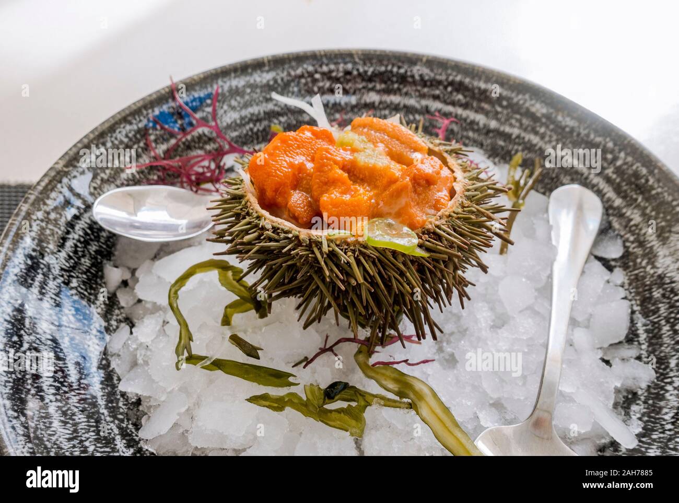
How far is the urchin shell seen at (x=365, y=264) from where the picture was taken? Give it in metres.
0.195 metres
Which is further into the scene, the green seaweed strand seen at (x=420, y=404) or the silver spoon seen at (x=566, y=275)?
the silver spoon
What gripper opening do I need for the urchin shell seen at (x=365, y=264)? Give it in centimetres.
8.6 centimetres
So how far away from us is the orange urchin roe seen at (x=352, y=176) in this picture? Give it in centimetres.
21.4 centimetres
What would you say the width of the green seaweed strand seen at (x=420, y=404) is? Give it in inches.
0.3 inches
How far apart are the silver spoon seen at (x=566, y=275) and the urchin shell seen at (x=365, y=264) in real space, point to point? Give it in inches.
3.5 inches
